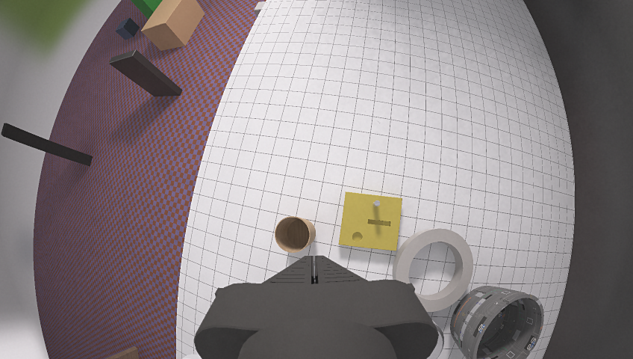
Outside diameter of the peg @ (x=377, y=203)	0.007 meters
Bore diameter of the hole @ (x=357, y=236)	0.013 meters
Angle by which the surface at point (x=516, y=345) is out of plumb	3 degrees
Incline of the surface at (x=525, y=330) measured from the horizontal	87 degrees
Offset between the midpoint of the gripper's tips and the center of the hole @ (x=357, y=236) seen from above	0.035 meters
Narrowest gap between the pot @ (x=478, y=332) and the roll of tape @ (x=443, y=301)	0.017 meters
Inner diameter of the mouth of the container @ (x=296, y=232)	0.038 meters
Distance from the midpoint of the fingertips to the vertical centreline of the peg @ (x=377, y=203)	0.075 meters
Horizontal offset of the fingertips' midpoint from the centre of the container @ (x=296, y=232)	0.040 meters
